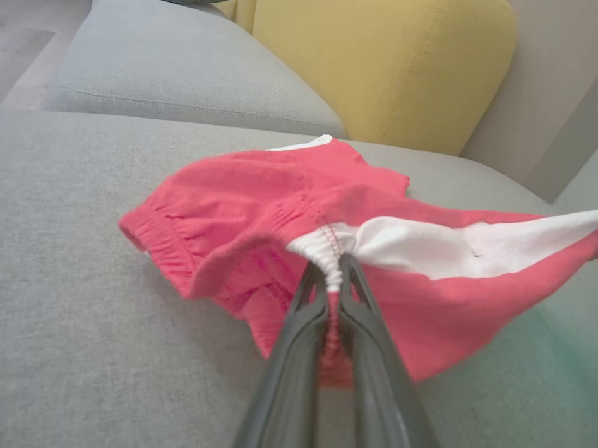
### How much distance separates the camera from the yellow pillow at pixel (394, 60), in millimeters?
635 mm

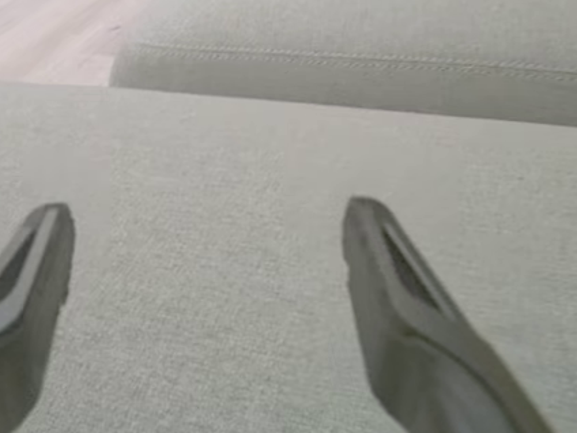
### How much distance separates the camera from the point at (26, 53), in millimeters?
1453 mm

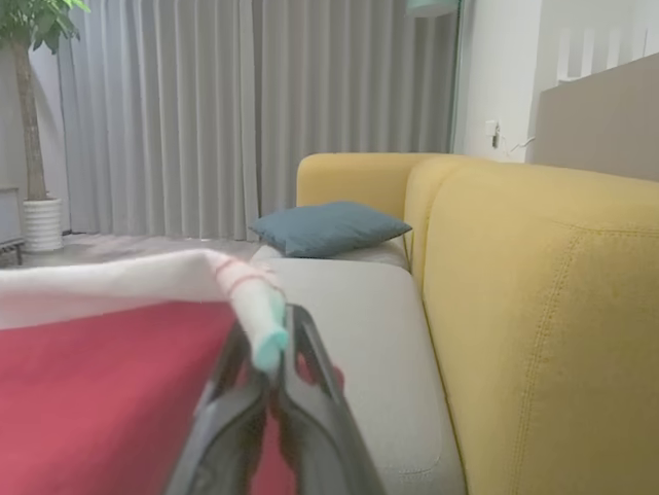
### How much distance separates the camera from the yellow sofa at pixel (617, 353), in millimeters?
508 mm

